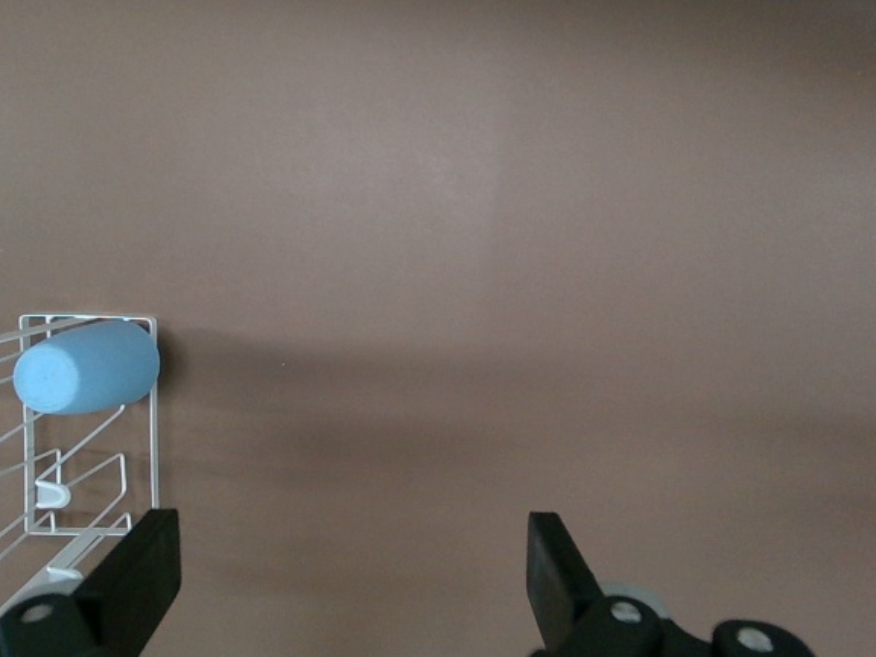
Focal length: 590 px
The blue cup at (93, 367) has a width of 7 cm.
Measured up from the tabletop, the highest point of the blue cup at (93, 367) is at 15 cm.
